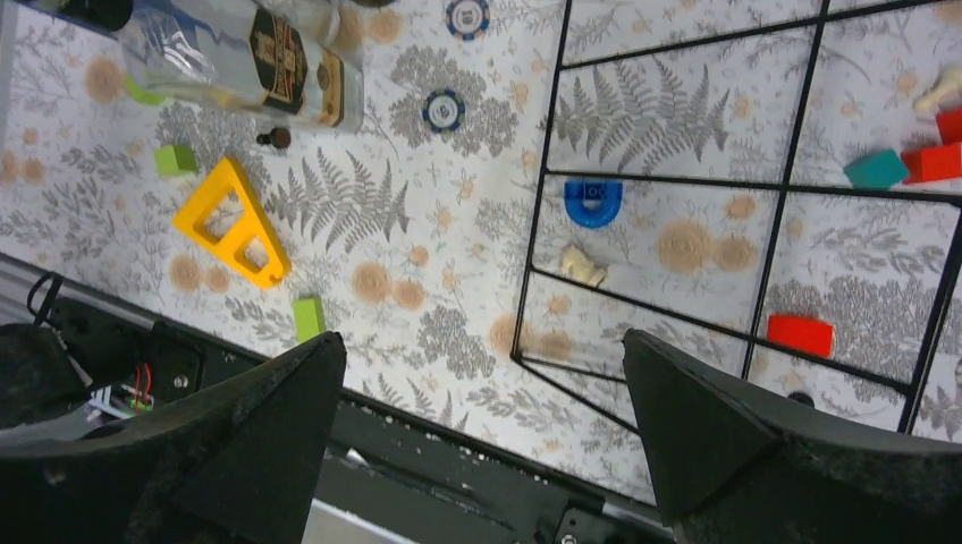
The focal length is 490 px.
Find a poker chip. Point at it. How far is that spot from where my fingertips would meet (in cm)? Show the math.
Where the fingertips would meet: pixel (482, 338), depth ≈ 14.9 cm
Poker chip: pixel (442, 112), depth ≈ 44.4 cm
Forward = object depth - fingertip depth = 44.4 - 14.9 = 29.5 cm
Right of the fingertips ≈ -3.8 cm
Down from the fingertips ≈ -16.8 cm
Straight-line distance = √(forward² + right² + down²) = √(29.5² + (-3.8)² + (-16.8)²) = 34.2 cm
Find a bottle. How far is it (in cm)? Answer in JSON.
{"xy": [214, 53], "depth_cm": 27.8}
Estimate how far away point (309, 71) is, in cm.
36.6
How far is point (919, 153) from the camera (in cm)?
35.8
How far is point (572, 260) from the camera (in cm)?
43.2
